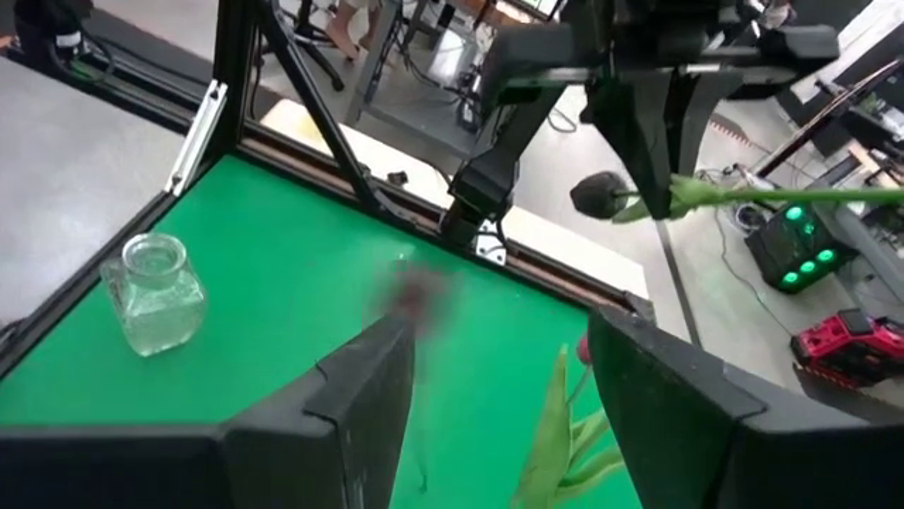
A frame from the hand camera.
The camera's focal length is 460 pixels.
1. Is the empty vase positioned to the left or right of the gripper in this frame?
left
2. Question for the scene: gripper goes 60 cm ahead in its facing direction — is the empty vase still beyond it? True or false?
False.
